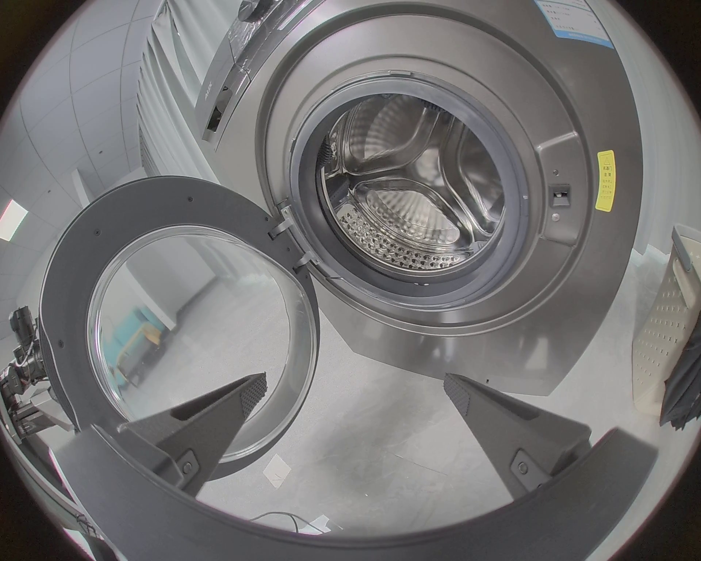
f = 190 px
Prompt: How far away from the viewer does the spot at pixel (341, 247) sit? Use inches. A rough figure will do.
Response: It's 14 inches away.

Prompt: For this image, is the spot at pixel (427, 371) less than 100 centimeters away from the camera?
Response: yes

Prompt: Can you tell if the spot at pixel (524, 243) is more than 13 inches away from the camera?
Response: no

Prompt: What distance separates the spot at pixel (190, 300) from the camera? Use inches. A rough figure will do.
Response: Around 83 inches.

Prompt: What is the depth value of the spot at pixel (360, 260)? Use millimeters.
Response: Its depth is about 368 millimeters.

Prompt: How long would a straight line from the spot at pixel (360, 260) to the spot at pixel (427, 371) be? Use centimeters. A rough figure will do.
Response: Roughly 32 centimeters in a straight line.

